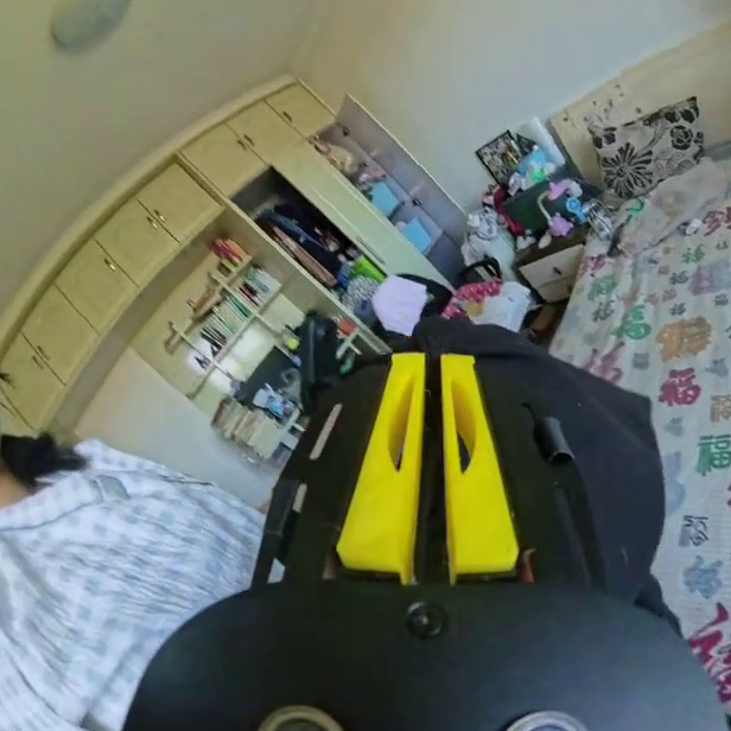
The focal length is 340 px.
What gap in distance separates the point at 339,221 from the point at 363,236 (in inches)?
8.45

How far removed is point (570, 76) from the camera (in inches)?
43.21

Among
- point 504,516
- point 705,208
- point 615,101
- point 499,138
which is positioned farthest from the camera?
point 499,138

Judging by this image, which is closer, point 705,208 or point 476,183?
point 705,208

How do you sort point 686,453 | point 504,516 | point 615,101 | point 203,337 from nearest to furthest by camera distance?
point 504,516, point 686,453, point 615,101, point 203,337

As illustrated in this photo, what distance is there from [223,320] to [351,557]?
268.2 cm

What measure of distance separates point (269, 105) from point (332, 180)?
831 mm

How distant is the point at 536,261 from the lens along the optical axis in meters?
1.690

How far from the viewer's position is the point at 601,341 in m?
0.950

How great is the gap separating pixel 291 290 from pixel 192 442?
4.473 ft

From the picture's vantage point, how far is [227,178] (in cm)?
207.4

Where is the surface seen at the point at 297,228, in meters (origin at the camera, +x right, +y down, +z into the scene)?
(-0.524, -0.992, 2.364)

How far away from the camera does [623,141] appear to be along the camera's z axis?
0.988m

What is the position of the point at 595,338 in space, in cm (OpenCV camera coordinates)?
(79.2, -9.7, 98.8)

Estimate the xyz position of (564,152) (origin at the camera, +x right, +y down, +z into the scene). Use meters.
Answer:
(1.041, -1.198, 1.421)

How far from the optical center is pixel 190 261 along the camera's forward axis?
7.639 ft

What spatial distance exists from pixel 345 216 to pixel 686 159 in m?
2.186

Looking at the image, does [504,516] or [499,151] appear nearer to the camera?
[504,516]

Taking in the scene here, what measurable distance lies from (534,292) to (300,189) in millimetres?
1797

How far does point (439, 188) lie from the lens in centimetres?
231.9

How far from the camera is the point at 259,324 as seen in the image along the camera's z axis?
8.601 ft

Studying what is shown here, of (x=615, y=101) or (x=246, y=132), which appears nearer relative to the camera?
(x=615, y=101)

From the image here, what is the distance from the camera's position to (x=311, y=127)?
89.79 inches
